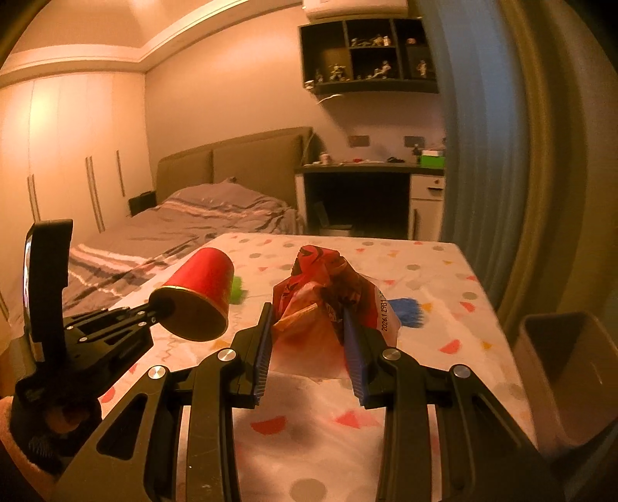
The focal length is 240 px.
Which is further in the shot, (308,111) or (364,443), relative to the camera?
(308,111)

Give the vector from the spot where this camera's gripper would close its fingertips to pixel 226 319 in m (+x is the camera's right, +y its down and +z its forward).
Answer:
(-0.069, 0.018, 0.055)

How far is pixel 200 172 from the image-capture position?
2.010 m

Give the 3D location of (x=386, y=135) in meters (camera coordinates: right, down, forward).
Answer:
(0.620, -0.945, 1.679)

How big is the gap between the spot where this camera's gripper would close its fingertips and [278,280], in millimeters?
379

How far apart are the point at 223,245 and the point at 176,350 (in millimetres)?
456

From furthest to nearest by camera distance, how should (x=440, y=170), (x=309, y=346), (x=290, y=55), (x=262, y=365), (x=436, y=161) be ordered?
(x=290, y=55), (x=436, y=161), (x=440, y=170), (x=309, y=346), (x=262, y=365)

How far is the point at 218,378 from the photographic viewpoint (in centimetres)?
6.7

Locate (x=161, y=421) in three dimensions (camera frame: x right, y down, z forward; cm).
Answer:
(-4.5, 5.2, 4.9)

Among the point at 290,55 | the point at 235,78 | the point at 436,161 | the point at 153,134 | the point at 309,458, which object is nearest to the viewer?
the point at 309,458

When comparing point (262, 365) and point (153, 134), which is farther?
point (153, 134)

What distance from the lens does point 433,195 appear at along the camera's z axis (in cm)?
123.6

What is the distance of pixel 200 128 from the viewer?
81.16 inches

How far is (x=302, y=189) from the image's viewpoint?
149.3 cm

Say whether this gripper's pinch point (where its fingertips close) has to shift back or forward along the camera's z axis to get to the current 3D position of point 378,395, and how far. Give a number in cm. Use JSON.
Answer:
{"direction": "back", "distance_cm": 6.3}

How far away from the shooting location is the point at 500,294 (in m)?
0.495

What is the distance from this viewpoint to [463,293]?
15.35 inches

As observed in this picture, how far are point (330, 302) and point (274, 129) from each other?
2115mm

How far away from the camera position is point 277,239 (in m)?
0.729

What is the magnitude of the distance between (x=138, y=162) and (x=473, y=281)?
131.45 inches

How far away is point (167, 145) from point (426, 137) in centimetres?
271.6

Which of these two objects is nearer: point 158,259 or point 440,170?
point 158,259

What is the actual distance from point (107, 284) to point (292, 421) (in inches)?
37.47

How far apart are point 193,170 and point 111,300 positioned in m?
1.769

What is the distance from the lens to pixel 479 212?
687mm

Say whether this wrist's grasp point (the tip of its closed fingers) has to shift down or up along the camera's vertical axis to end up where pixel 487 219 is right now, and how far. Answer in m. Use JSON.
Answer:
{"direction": "up", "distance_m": 0.146}

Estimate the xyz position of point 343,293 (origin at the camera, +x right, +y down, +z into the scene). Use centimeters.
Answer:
(1.8, 2.1, 12.4)
